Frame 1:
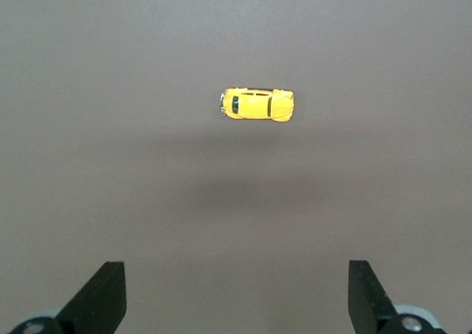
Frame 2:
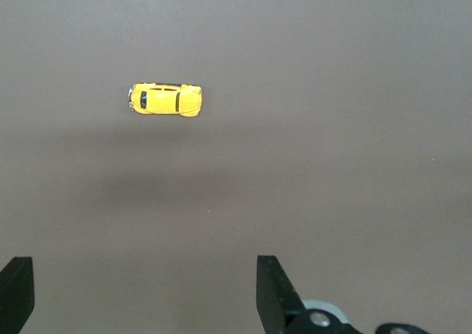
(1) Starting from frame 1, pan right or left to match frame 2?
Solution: right
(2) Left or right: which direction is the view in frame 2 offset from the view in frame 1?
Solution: right
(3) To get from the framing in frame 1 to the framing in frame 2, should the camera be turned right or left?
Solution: right
